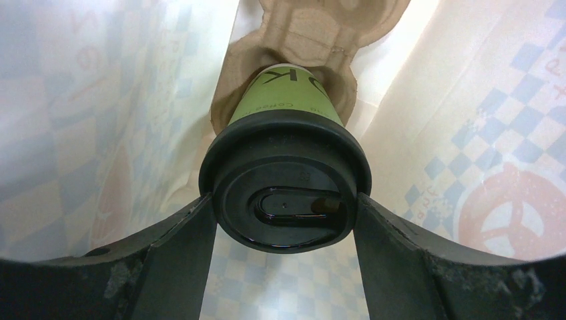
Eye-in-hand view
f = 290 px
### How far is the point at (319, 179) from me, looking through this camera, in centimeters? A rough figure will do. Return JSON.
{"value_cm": 13}

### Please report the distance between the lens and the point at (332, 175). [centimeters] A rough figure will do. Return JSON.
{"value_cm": 13}

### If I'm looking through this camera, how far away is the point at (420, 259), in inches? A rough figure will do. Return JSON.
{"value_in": 3}

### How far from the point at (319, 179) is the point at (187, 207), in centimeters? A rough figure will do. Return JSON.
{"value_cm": 6}

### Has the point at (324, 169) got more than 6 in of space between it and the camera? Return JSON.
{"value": false}

